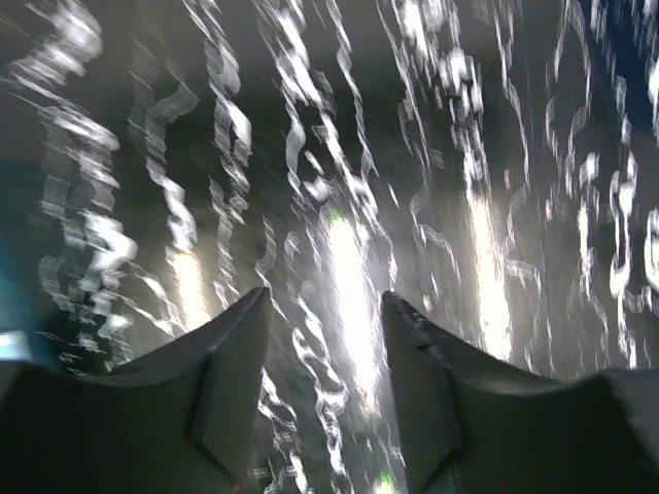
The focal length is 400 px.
Which is closer to where the photo was taken from, pixel (x=203, y=466) or pixel (x=51, y=90)?
Answer:
pixel (x=203, y=466)
Find the distance between pixel (x=464, y=250) and the camera. Give it in cm. Number only.
Answer:
34.2
I'd like the distance from the camera to pixel (x=420, y=93). Give it in cm. Number only.
Answer:
32.3
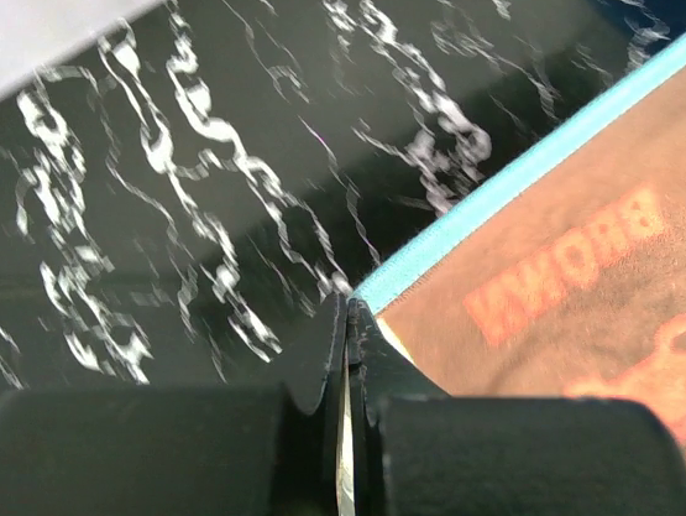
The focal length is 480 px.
Find the distance between pixel (x=334, y=262) and the camera. Give it in cm. Number only.
Answer:
33.4
I'd like the distance from the camera to pixel (x=444, y=128). Give it in cm. Number only.
Answer:
33.1
